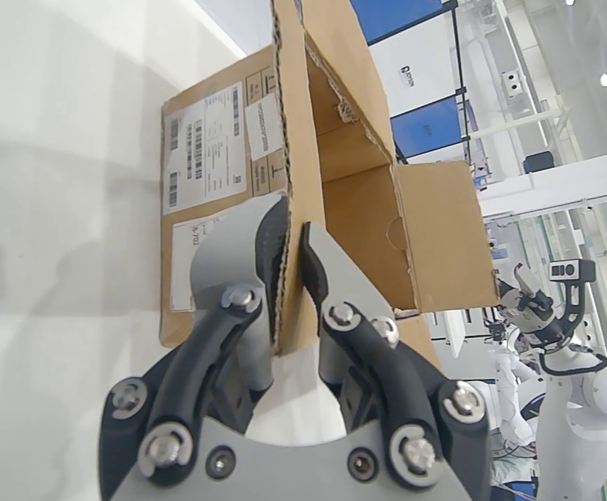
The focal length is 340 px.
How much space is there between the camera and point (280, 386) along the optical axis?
44.9cm

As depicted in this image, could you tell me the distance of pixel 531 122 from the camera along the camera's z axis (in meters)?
5.40

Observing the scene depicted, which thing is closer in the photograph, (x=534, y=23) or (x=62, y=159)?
(x=62, y=159)

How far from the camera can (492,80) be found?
5476 millimetres

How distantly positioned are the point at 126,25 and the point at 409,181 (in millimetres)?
426

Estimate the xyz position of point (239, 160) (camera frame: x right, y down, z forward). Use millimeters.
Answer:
(-52, -73, 268)

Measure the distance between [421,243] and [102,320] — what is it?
1.396ft

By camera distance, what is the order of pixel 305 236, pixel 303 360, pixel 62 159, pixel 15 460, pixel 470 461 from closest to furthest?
1. pixel 470 461
2. pixel 305 236
3. pixel 15 460
4. pixel 62 159
5. pixel 303 360

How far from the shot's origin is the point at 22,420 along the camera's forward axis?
0.19 meters

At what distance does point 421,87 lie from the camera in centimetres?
341.8

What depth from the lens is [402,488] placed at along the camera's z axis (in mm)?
60

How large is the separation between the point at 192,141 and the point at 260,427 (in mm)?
326

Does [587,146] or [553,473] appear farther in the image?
[587,146]

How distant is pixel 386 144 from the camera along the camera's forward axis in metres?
0.46

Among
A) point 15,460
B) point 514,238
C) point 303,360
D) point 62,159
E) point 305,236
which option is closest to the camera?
point 305,236

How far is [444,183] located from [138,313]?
46.8 centimetres

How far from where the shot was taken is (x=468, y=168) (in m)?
0.54

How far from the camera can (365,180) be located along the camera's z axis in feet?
1.76

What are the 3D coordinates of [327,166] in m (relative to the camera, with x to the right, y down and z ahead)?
(0.036, -0.127, 0.502)

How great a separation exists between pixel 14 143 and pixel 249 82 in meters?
0.18

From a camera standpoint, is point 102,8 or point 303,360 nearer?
point 102,8

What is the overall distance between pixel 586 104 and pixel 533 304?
6605mm

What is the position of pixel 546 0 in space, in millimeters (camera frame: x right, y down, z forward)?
(4101, -4195, 5232)
